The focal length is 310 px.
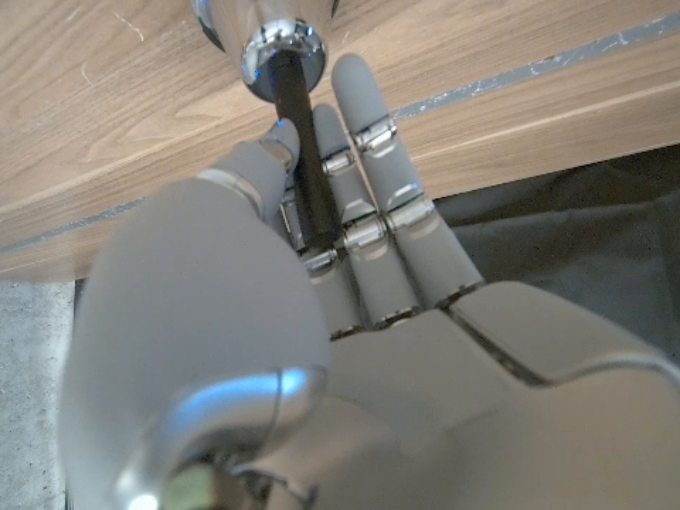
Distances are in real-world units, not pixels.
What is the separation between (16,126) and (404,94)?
32.9 centimetres

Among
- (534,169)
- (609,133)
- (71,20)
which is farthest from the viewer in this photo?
(534,169)

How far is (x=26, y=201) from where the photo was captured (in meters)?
0.35

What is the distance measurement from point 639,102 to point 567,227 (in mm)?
176

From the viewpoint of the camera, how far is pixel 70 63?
0.630ft

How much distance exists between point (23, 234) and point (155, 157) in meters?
0.34

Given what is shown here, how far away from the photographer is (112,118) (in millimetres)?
246

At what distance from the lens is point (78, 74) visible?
0.20 m

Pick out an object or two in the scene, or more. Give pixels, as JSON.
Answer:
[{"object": "handbell", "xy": [281, 57]}]

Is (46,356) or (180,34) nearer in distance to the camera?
(180,34)

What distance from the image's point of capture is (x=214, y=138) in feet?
0.97

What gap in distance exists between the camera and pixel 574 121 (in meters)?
0.38

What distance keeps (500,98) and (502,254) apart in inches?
10.47

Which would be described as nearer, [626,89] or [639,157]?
[626,89]

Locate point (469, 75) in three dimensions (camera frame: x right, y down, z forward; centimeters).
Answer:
(10.5, -13.6, 27.9)

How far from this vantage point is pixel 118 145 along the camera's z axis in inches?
11.05

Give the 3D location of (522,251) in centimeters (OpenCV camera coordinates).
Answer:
(27.2, -0.4, 51.6)

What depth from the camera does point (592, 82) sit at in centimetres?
32.0
